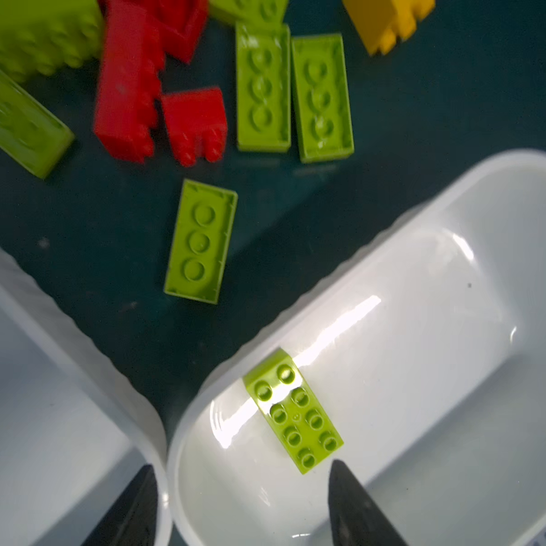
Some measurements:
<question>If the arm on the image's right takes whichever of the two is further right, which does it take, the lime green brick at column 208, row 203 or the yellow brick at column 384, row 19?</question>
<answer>the yellow brick</answer>
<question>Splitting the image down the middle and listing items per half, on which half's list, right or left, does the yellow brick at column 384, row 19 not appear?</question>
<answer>left</answer>
